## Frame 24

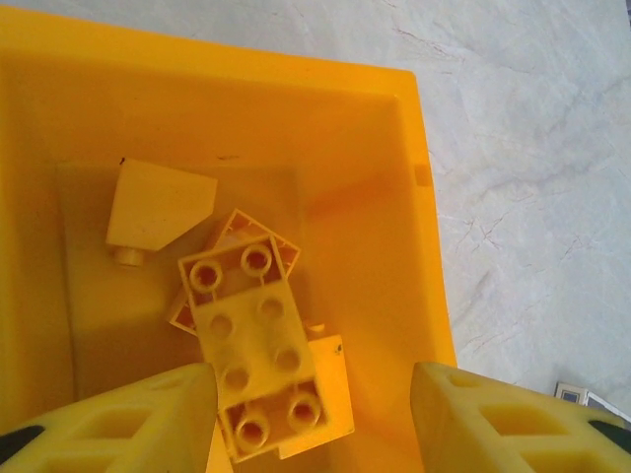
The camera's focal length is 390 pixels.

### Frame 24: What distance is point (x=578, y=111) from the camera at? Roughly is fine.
about 12 inches

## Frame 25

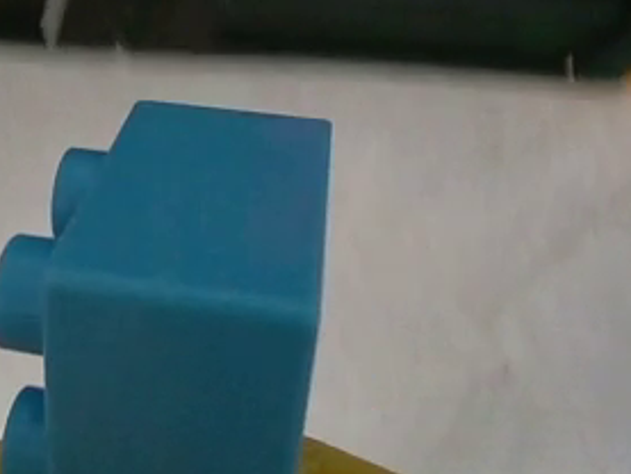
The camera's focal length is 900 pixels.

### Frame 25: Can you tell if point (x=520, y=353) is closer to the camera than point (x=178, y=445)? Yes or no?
no

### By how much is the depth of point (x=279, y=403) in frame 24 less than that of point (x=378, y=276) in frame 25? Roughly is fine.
5 inches

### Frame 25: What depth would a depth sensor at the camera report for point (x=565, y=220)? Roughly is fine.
about 11 inches

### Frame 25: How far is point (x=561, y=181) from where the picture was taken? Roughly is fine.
about 10 inches

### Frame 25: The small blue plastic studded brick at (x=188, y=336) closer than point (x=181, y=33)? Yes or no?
yes

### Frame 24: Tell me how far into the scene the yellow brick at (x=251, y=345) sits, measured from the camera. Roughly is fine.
about 5 inches

